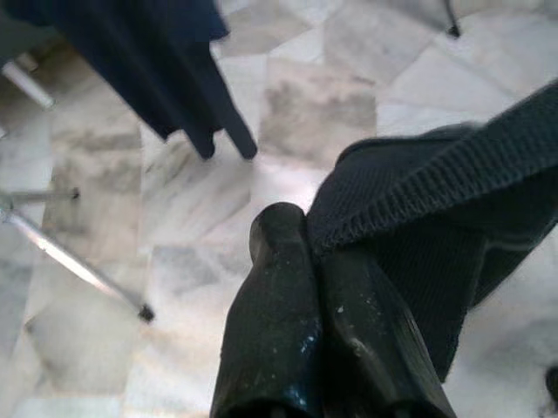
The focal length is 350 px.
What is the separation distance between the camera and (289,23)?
1050 mm

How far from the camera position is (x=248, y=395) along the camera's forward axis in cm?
6.1

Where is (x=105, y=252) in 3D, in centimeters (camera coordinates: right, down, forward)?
(-42.3, 10.2, 84.0)

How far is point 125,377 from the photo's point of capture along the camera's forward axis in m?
0.72

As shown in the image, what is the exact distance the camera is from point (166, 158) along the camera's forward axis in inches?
36.33

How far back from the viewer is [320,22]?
3.358ft

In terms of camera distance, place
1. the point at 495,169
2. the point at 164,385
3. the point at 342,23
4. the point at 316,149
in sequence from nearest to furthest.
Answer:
the point at 495,169 → the point at 164,385 → the point at 316,149 → the point at 342,23

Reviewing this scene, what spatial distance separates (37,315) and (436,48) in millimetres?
1197

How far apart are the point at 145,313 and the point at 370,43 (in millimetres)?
894

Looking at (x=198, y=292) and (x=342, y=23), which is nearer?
(x=198, y=292)

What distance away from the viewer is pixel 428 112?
32.44 inches

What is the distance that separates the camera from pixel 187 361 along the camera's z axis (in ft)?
2.29

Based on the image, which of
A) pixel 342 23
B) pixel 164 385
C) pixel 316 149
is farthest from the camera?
pixel 342 23

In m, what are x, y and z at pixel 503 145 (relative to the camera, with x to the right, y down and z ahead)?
(0.041, -0.012, 0.063)

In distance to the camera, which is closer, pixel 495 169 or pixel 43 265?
pixel 495 169

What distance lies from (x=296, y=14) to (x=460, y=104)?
57.3 centimetres

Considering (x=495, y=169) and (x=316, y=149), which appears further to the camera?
(x=316, y=149)

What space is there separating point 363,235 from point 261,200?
0.75m

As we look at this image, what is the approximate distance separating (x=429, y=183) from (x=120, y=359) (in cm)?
82.9

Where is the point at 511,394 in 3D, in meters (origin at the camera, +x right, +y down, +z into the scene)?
(0.382, 0.303, 0.568)

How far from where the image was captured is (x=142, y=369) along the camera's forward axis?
716 mm

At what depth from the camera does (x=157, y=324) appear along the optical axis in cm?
74.7

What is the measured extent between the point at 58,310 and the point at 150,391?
31.5 centimetres
